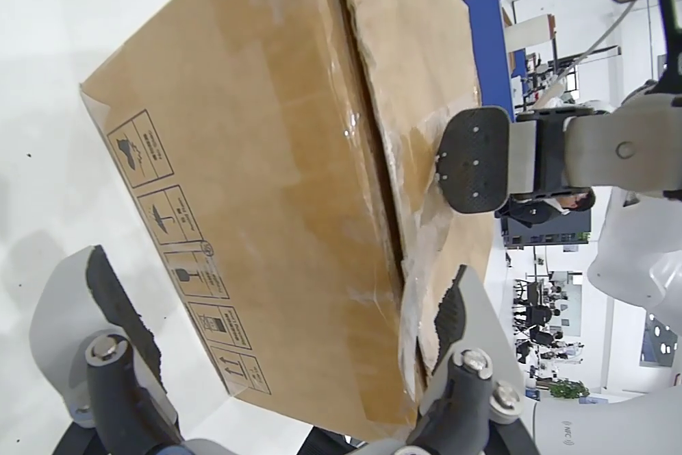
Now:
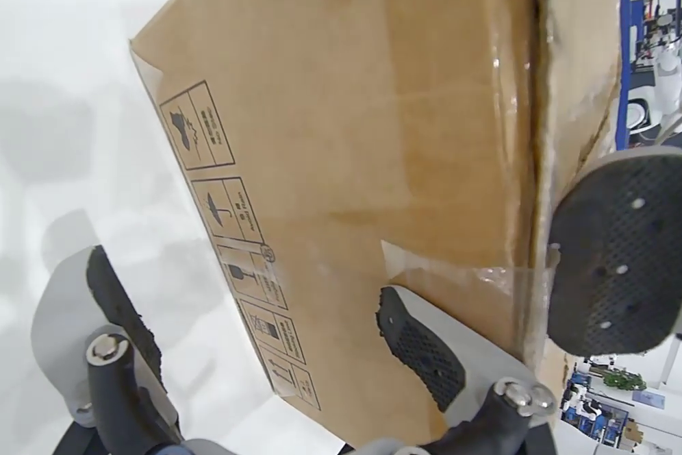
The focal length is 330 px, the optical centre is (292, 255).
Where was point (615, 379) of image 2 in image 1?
[561, 390]
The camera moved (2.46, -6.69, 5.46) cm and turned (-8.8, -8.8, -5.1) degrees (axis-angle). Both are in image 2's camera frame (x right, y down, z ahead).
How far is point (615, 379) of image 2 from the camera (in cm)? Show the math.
Same point in image 1: (561, 390)
Lens distortion: too large to triangulate
Depth ≈ 644.6 cm
